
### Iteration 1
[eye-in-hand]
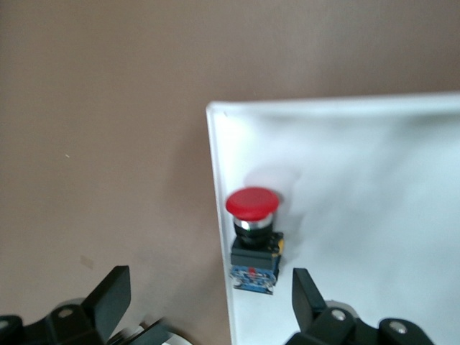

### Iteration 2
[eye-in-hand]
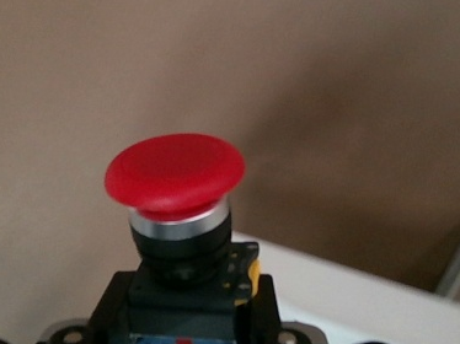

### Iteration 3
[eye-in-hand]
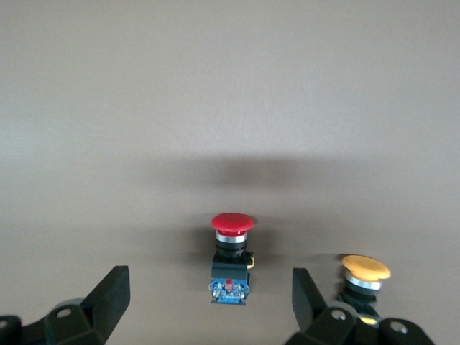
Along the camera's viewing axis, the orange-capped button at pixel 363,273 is 24 centimeters out.
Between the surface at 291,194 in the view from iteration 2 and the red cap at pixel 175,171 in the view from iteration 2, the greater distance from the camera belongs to the surface at 291,194 in the view from iteration 2.
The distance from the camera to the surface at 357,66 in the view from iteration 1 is 29 centimeters.
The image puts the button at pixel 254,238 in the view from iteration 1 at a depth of 21 centimeters.
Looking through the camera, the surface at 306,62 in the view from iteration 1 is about 30 centimeters away.
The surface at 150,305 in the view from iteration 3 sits 29 centimeters from the camera.
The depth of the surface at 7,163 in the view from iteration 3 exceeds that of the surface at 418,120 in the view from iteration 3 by 4 centimeters.
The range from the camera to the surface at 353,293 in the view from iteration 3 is 25 centimeters.
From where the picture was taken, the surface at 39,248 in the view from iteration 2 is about 58 centimeters away.
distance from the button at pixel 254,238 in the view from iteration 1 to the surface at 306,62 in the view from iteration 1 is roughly 20 centimeters
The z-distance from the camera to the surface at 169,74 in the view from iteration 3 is 26 centimeters.
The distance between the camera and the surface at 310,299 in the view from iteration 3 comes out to 12 centimeters.
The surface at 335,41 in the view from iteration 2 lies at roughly 40 centimeters from the camera.
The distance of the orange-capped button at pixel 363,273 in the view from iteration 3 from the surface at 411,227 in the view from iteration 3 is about 7 centimeters.
